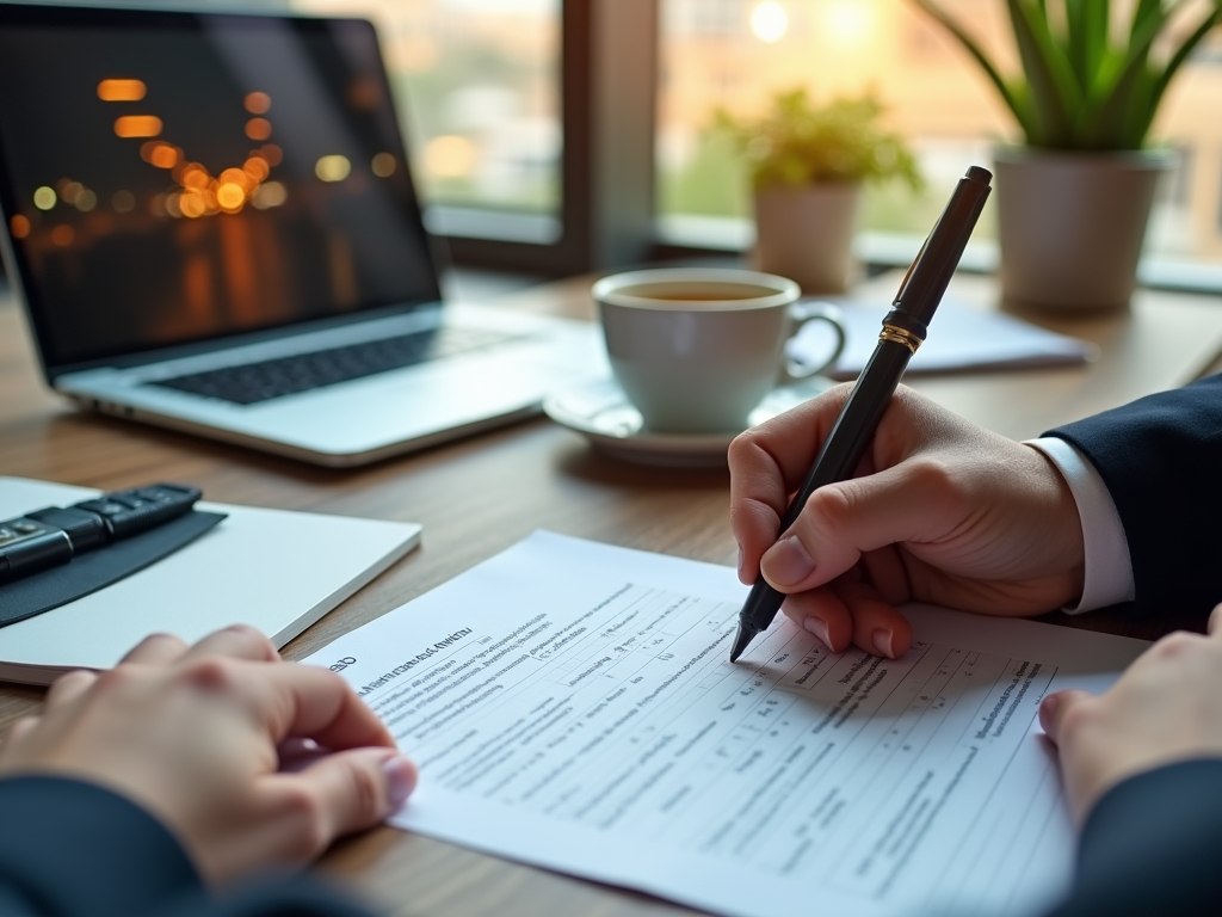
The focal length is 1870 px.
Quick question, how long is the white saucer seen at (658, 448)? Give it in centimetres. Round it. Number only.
14

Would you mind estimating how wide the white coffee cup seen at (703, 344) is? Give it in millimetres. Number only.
79

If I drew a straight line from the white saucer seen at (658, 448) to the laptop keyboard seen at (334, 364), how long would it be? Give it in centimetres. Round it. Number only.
22

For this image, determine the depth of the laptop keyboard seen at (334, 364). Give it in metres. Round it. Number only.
1.01

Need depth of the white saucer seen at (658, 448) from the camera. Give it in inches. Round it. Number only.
35

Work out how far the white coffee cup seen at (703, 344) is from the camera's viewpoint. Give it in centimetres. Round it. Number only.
88

